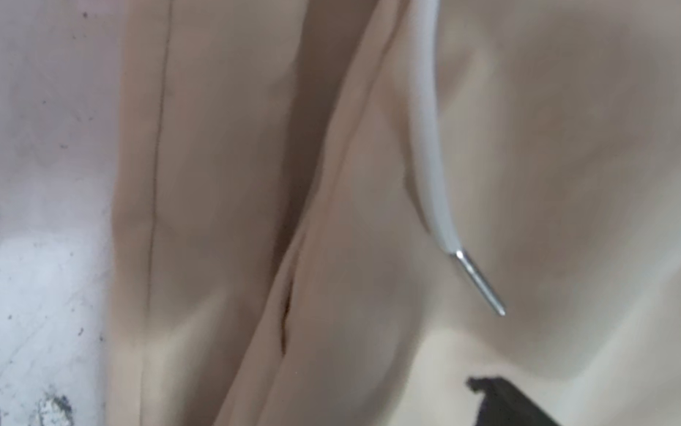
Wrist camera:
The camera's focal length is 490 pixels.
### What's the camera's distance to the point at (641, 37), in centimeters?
8.7 cm

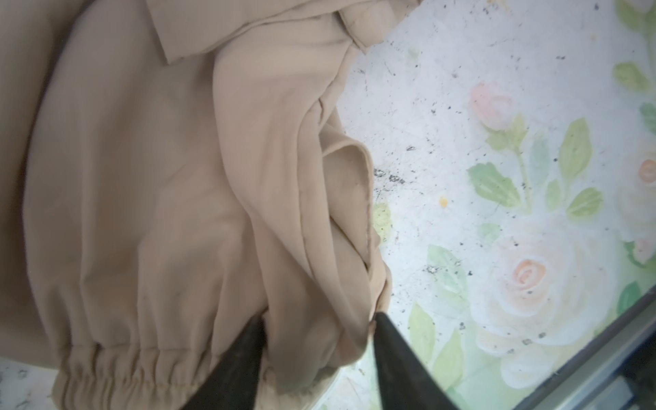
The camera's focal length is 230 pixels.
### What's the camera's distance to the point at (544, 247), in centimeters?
19.7 cm

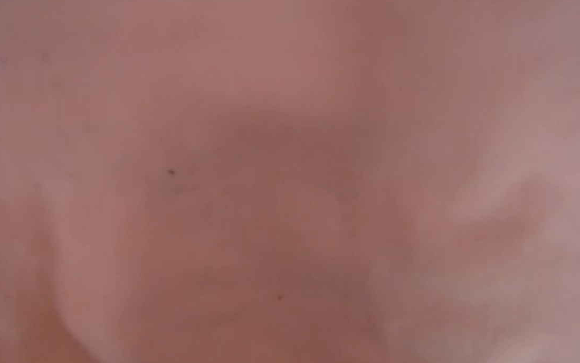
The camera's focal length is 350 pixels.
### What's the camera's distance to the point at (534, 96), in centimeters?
6.9 cm

